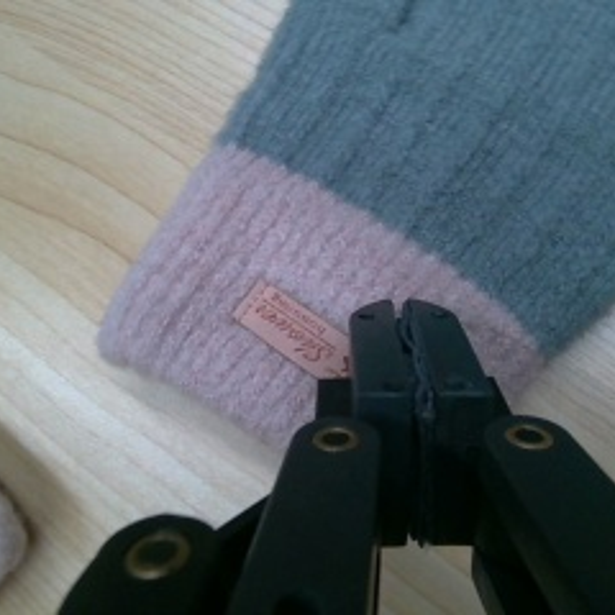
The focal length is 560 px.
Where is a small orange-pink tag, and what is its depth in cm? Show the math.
Location: (295, 331)
Opposite edges: (282, 355), (312, 313)
Size in the image = √((312 - 282)² + (355 - 313)²) = 52 px
Physical size ≈ 1.1 cm
Distance = focal length × physical size / size in the image = 560 × 1.1 / 52 = 11.8 cm
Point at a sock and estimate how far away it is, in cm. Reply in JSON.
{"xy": [472, 152], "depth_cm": 12.9}
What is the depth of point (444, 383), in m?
0.075
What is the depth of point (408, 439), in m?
0.076
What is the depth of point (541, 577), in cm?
5.3
